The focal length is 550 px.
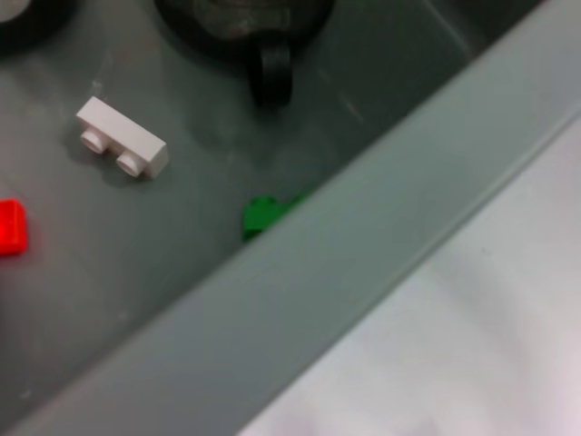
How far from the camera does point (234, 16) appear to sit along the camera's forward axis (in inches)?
7.64

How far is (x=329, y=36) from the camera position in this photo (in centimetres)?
24.3

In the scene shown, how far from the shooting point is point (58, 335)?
19.0 cm

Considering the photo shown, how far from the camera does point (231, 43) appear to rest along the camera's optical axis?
0.206 meters

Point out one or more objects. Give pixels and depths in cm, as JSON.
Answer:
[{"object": "white brick", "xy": [122, 138], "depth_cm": 20.2}, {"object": "black cup handle", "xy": [274, 73], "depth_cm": 19.9}]

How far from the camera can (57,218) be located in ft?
0.666

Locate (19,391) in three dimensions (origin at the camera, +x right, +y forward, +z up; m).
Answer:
(-0.087, 0.182, -0.055)

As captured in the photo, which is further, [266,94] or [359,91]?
[359,91]

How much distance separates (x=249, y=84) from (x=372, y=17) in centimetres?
6.8

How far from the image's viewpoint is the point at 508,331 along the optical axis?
0.695ft

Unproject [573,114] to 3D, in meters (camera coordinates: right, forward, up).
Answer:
(0.029, 0.056, 0.011)

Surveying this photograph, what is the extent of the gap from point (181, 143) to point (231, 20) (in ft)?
0.169

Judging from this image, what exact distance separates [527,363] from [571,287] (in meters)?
0.037

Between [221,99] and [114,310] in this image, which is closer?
[114,310]

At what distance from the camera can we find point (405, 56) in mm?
244

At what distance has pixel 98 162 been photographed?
21.2 cm

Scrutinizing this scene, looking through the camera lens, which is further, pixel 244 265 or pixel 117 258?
pixel 117 258

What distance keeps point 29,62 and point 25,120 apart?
0.086ft
